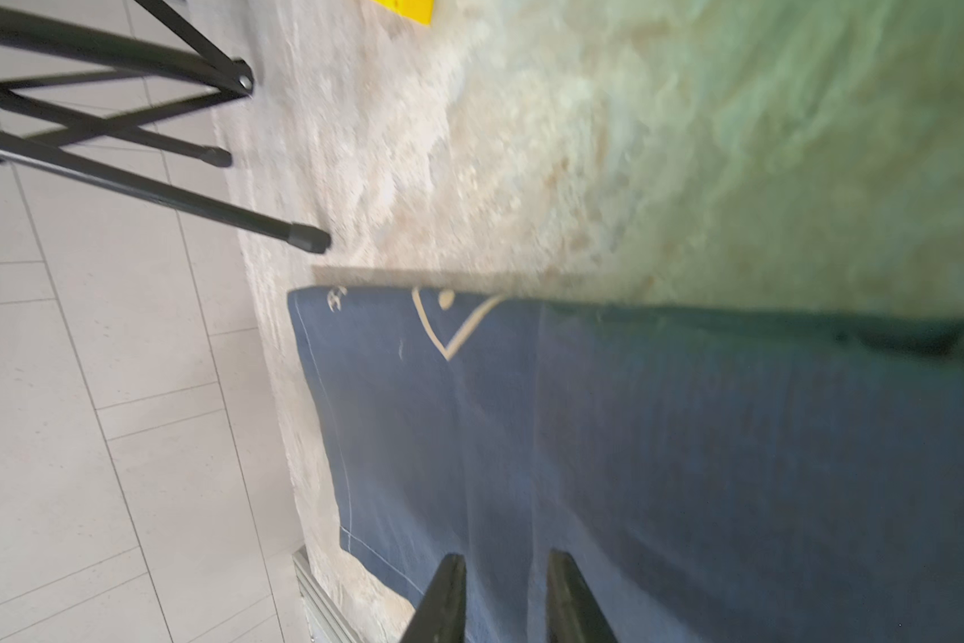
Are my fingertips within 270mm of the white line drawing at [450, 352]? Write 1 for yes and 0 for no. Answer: 1
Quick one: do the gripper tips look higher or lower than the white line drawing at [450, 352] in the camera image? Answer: lower
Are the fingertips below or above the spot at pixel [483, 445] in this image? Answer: below
